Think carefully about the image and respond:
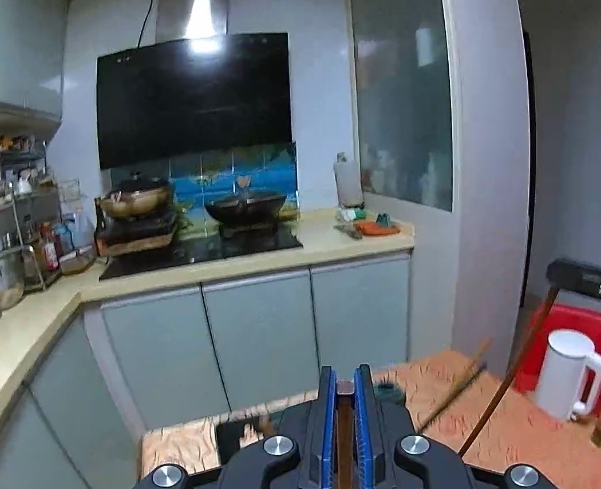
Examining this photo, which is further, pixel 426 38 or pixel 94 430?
pixel 426 38

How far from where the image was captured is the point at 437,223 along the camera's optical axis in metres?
1.084

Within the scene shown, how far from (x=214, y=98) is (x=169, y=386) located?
3.792 ft

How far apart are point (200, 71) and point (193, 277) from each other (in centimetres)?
88.2

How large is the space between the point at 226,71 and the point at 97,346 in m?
1.187

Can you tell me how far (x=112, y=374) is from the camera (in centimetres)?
109.2

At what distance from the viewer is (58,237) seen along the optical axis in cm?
126.7

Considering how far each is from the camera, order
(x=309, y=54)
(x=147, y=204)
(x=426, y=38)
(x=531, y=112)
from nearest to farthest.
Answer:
(x=426, y=38), (x=147, y=204), (x=309, y=54), (x=531, y=112)

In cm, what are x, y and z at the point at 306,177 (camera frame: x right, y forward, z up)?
(2.5, 168.5, 32.5)

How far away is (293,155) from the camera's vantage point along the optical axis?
5.399ft

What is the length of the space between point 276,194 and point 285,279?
35.4 cm

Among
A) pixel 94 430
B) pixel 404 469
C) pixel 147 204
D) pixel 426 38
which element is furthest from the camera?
pixel 147 204

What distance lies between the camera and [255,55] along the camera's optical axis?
138.0 centimetres

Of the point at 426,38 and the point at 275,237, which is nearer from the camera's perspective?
the point at 426,38

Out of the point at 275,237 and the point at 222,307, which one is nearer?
the point at 222,307

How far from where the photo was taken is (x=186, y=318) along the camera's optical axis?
1.119 meters

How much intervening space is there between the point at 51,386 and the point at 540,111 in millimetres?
2817

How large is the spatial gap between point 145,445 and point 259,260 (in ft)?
2.395

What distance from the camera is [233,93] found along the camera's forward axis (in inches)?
55.32

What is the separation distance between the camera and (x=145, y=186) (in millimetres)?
1217

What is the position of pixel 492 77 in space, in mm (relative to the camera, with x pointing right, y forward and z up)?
(560, 877, 536)

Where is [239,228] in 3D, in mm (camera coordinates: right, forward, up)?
(-239, 1375, 67)

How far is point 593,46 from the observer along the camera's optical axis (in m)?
1.285
